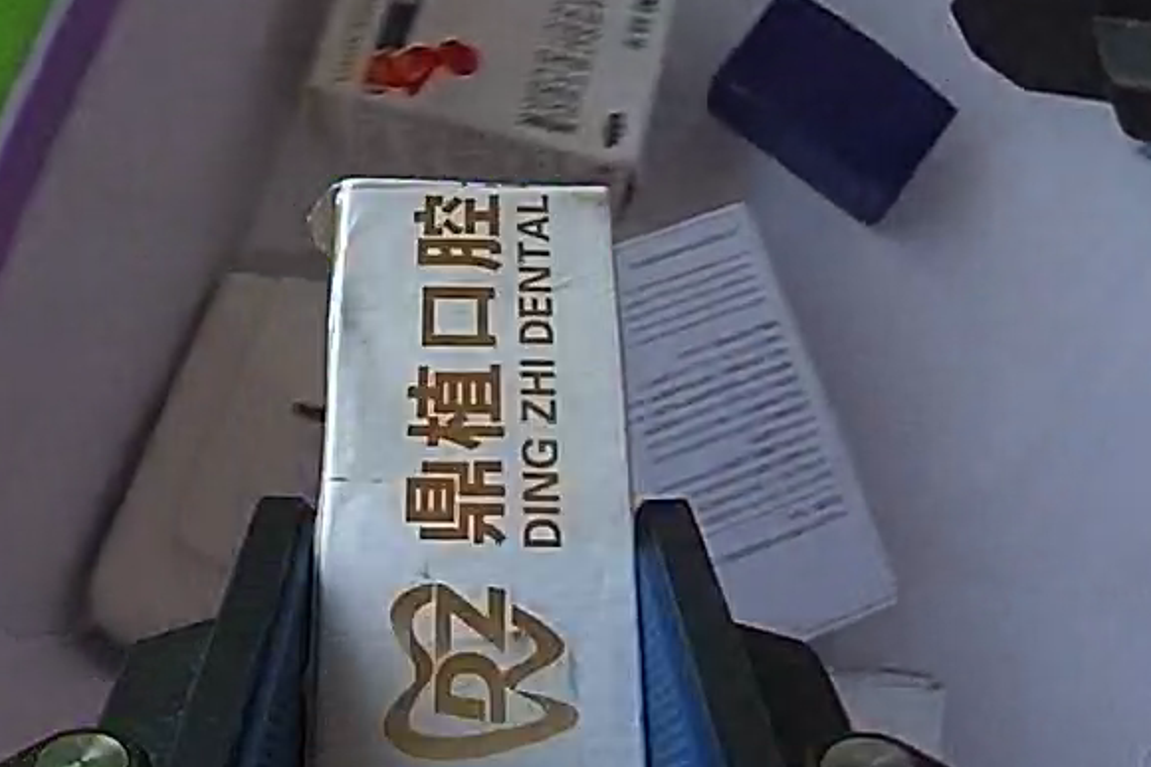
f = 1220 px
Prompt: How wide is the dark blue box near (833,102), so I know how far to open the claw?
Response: 0.048 meters

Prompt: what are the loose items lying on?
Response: a plain whitish surface

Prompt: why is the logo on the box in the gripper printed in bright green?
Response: It isn't green, the logo is a gold-brown colour.

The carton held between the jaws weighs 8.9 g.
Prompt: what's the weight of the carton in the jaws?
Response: The carton in the jaws weighs 8.9 g.

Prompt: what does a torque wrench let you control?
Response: It lets you control how much torque you put on a fastener.

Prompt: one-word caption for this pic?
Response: Grasping

